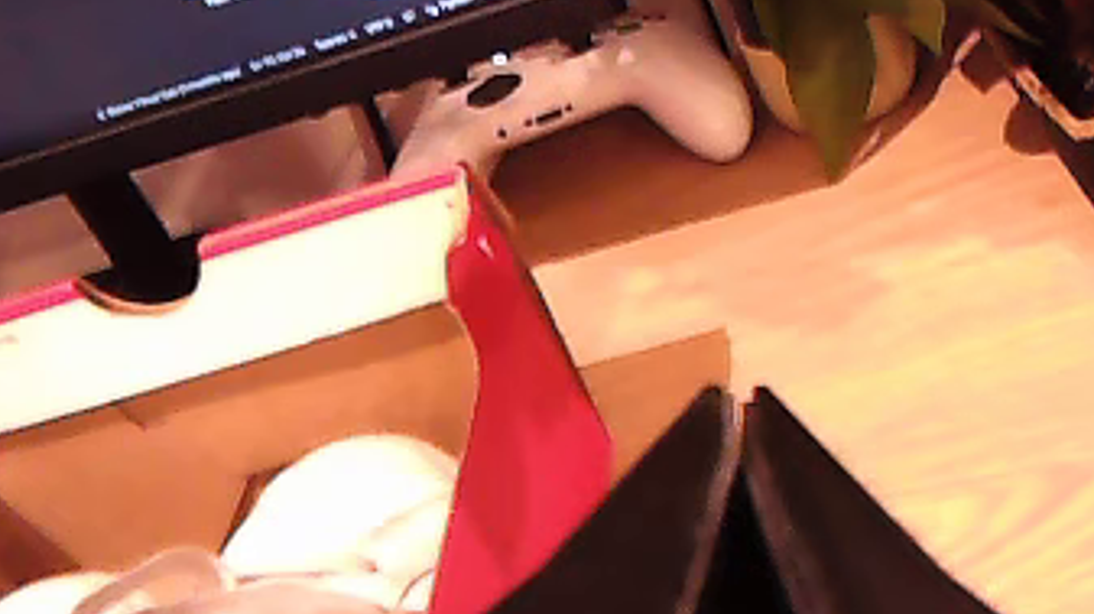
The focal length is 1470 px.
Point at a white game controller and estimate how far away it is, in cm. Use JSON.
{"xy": [647, 63], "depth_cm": 59.7}
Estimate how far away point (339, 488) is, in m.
0.412
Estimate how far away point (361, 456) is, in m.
0.424
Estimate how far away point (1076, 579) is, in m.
0.357
